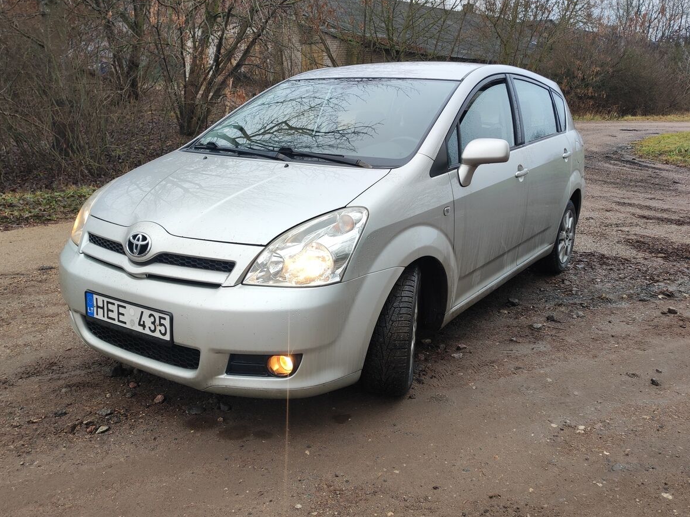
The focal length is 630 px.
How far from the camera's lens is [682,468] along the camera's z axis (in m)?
2.69

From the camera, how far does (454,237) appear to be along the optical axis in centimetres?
331

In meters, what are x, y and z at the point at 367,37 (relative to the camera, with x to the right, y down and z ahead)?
(0.66, -6.54, 18.36)

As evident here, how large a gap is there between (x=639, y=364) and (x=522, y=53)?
71.3 ft

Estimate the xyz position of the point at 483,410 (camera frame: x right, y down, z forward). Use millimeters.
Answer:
(692, 760, 3143)

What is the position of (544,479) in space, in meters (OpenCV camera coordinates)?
(0.82, 0.91, 2.59)

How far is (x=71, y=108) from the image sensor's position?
899cm

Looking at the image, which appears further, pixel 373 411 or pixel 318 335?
pixel 373 411

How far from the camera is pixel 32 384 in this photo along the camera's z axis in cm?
323

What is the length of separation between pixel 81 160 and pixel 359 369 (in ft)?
25.9

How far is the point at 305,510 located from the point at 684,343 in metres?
2.94

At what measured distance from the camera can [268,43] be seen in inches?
433

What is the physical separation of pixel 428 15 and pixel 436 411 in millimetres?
17570

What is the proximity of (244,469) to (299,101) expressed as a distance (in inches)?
91.5

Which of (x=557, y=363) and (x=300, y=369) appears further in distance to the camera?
(x=557, y=363)

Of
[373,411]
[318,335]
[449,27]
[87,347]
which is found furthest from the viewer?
[449,27]

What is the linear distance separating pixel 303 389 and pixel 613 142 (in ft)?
66.5

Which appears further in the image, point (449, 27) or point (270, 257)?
point (449, 27)

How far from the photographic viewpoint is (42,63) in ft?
28.6

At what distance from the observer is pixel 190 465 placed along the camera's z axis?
262 centimetres

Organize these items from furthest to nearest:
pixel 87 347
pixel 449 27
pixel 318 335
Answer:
pixel 449 27, pixel 87 347, pixel 318 335

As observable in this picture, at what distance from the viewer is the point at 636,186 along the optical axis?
11.3 m

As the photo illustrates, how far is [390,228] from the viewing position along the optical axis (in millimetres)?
2829
